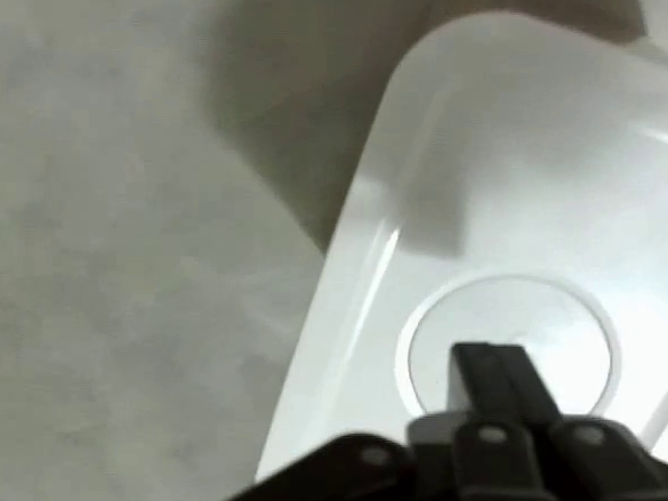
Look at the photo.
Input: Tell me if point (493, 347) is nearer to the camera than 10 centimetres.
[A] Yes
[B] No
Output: B
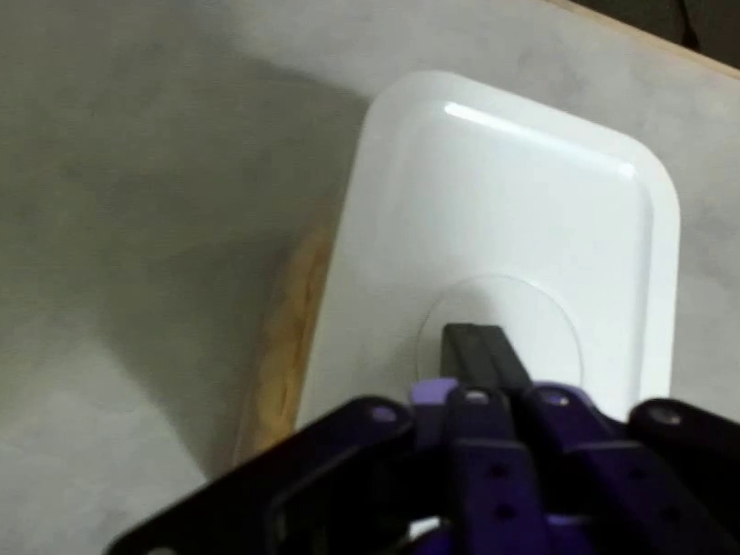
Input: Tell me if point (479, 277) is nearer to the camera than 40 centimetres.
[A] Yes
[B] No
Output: A
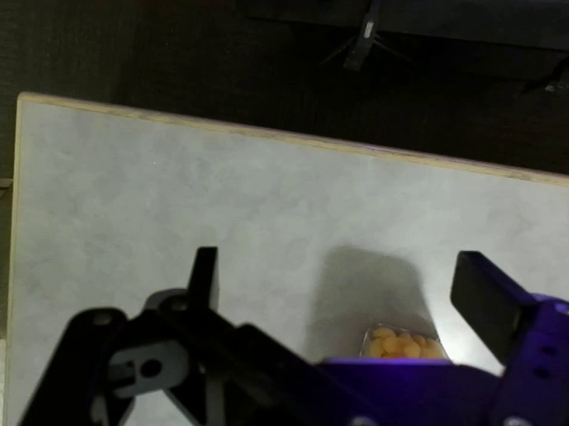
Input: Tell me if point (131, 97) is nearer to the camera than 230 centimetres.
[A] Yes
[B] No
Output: A
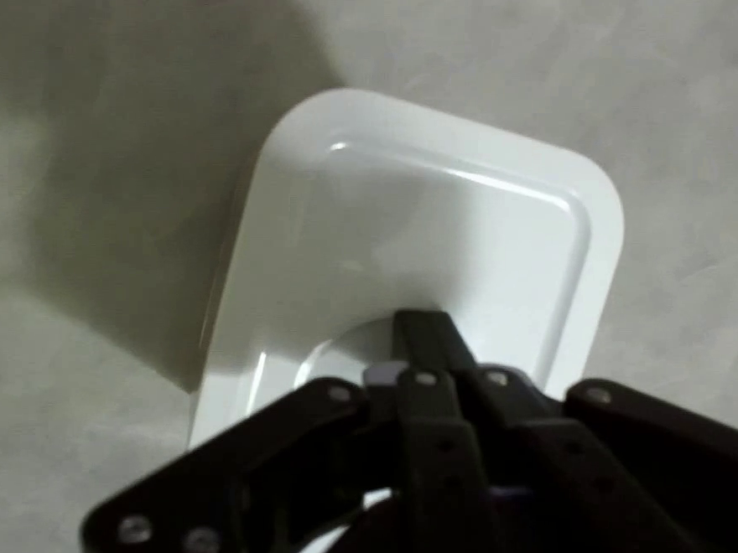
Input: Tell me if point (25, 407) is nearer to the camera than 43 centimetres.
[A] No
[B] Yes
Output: B
